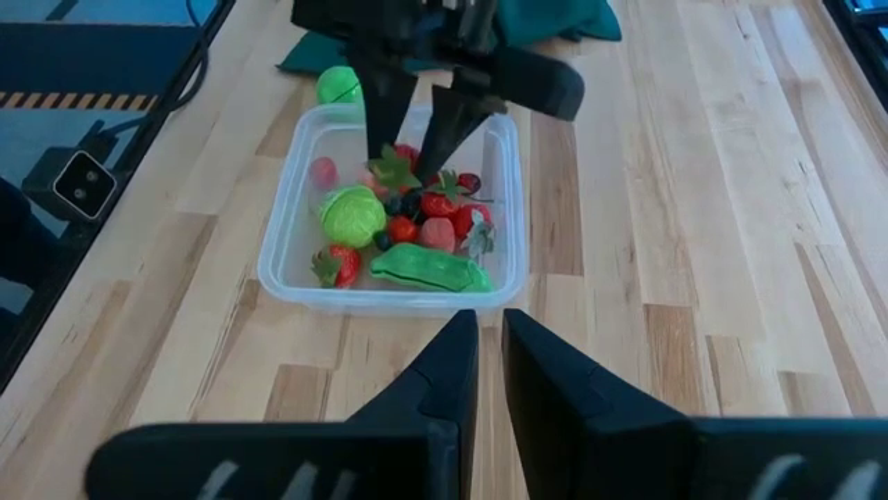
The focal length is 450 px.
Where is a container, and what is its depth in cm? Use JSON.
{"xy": [328, 136], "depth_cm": 40.8}
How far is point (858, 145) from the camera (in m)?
0.431
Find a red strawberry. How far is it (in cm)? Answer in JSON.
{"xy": [337, 259], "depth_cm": 34.1}
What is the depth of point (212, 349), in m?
0.324
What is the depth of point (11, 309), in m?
0.333
